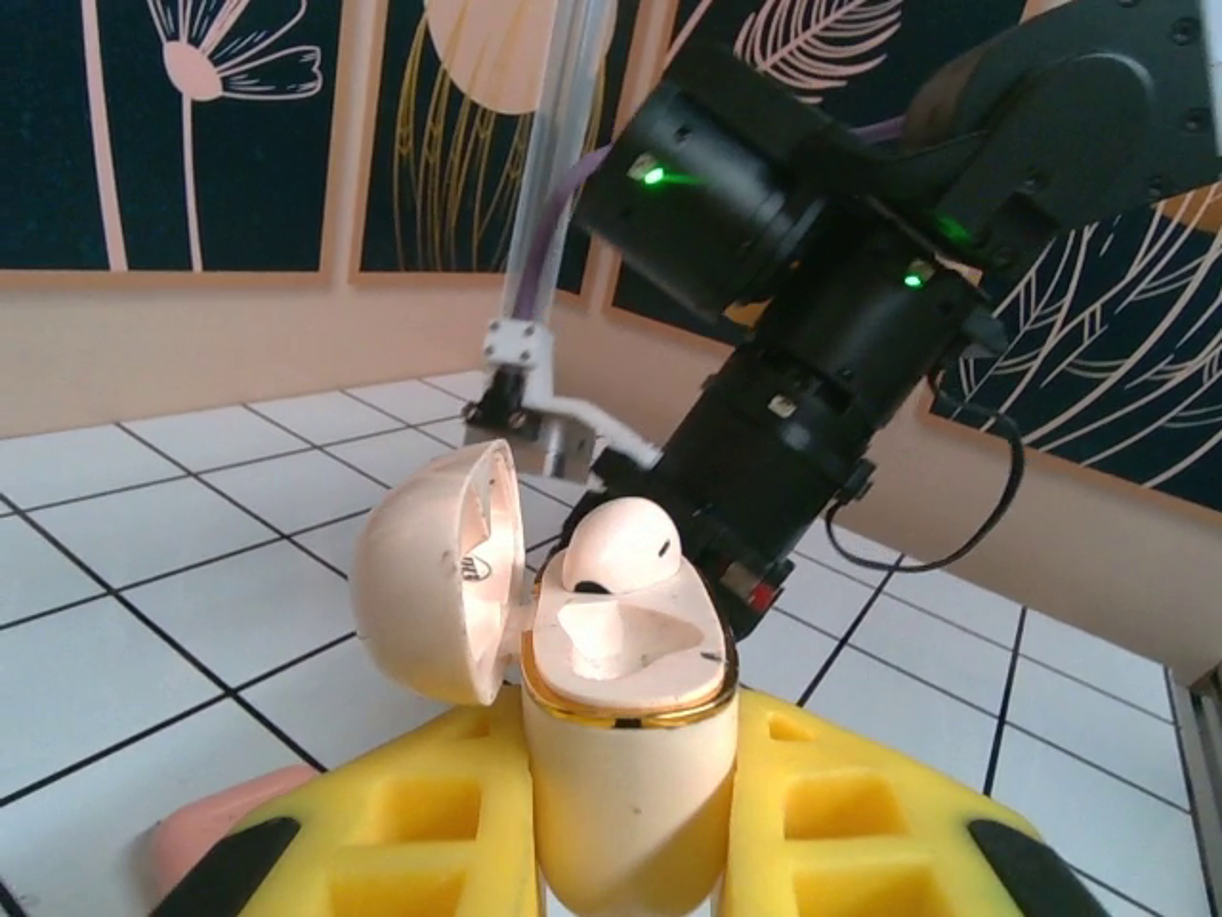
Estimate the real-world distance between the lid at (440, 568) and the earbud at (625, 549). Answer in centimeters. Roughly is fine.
3
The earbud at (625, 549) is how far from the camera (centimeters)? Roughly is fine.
9
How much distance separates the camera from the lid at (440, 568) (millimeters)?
67
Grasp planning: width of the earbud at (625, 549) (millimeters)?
15
